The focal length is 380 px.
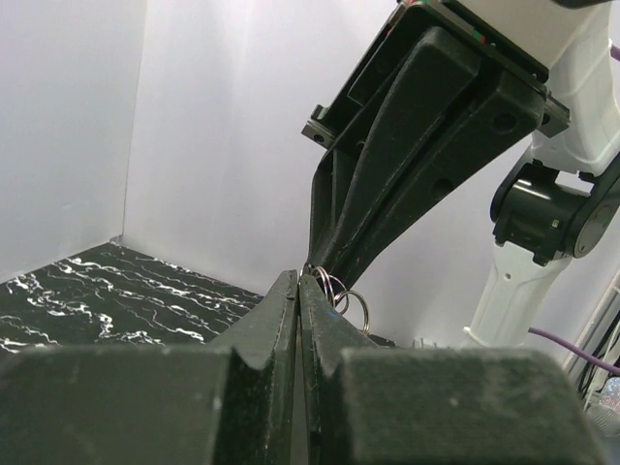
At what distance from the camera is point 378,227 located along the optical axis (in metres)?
0.16

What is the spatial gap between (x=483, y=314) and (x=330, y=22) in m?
0.56

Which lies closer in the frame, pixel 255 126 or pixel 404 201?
pixel 404 201

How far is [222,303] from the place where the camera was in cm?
77.3

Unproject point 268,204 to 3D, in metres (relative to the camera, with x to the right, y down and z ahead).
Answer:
(-0.073, -0.066, 0.816)

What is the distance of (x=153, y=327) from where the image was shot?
0.65 metres

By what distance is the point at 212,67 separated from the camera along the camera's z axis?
764 millimetres

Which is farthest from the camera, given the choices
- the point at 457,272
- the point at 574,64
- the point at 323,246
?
the point at 457,272

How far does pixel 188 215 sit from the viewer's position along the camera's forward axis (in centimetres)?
87.8

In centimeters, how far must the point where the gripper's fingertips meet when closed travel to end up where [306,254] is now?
67.8

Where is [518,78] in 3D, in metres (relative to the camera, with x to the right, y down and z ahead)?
(0.074, -0.053, 0.128)

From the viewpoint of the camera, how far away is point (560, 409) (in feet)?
0.10

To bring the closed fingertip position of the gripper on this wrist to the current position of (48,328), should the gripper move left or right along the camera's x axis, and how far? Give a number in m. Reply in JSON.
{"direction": "left", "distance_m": 0.395}

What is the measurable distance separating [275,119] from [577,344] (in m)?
0.73

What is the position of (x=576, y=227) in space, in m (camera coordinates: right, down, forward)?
(0.253, -0.008, 0.346)

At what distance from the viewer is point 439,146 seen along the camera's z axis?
0.473 ft

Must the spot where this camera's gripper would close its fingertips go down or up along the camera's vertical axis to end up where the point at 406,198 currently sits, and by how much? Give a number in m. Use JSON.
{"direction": "up", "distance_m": 0.033}

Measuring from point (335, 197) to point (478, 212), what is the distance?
62.1 cm

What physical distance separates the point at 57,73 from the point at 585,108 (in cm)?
76.0

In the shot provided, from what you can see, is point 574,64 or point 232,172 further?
point 232,172

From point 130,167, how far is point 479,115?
2.943ft

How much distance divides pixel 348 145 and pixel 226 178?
2.203 feet

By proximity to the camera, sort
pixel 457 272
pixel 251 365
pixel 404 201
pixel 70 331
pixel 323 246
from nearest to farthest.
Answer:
pixel 251 365 → pixel 404 201 → pixel 323 246 → pixel 70 331 → pixel 457 272

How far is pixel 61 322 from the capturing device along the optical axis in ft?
1.99

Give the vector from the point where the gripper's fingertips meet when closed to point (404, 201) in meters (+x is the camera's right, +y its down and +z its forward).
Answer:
(0.043, -0.032, 0.006)

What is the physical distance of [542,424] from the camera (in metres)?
0.03

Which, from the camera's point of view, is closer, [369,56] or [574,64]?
[369,56]
